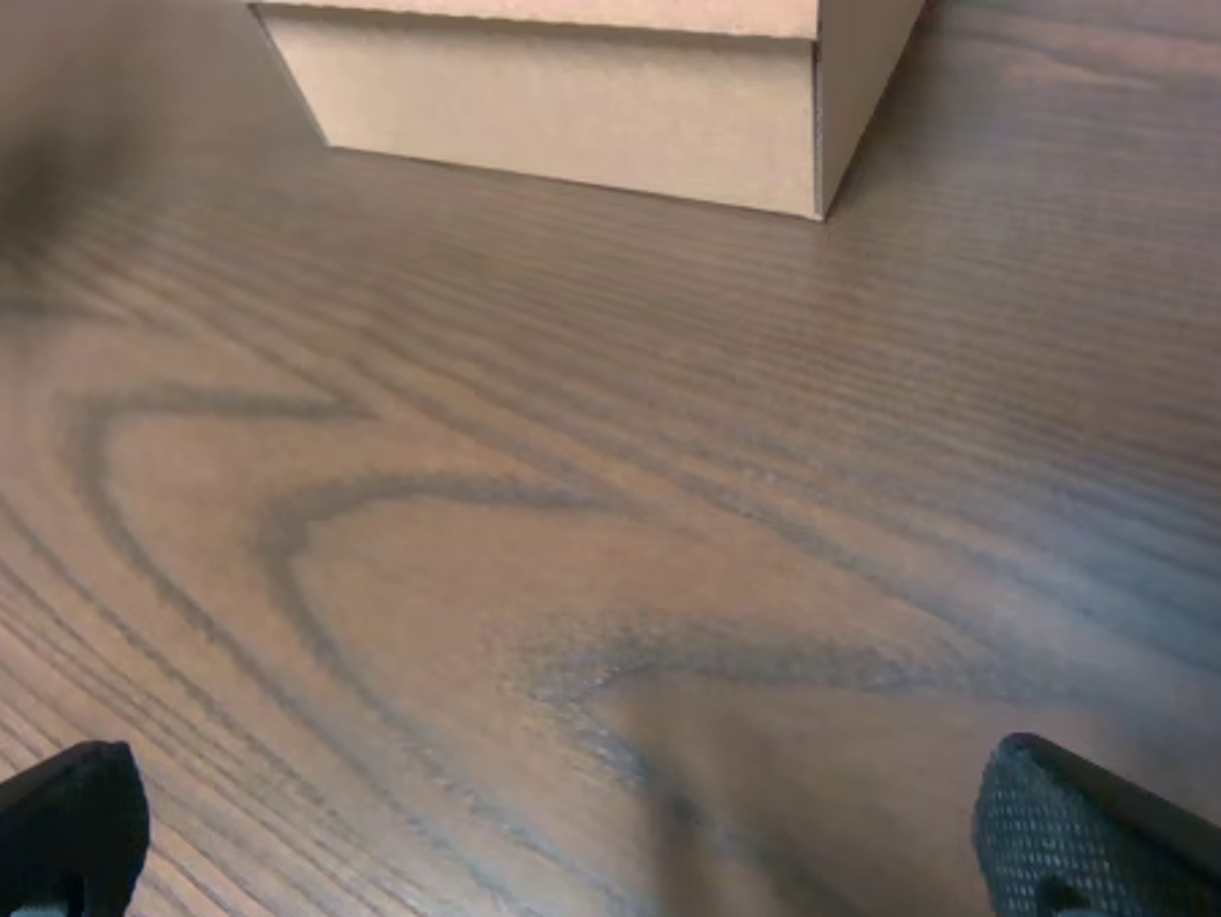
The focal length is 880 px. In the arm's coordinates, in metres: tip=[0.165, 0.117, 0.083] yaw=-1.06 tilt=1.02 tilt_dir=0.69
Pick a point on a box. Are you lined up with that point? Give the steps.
Box: at (698, 99)
Spot straight below the gripper: (682, 914)
Error right in the image ≈ 0.024 m
Error up in the image ≈ 0.187 m
Image right, in the arm's axes = (cos(yaw), sin(yaw)) = (cos(-1.06), sin(-1.06)) = (0.489, -0.872)
Image up, in the arm's axes = (-sin(yaw), cos(yaw)) = (0.872, 0.489)
Move = error right × image right + error up × image up = 0.024 × (0.489, -0.872) + 0.187 × (0.872, 0.489) = (0.175, 0.071) m
Goal = tip + move = (0.165, 0.117) + (0.175, 0.071) = (0.340, 0.188) m
Length of the move = √(0.175² + 0.071²) = 0.189 m
Lined up (within 0.02 m)? 0.189 ≥ 0.02, so no
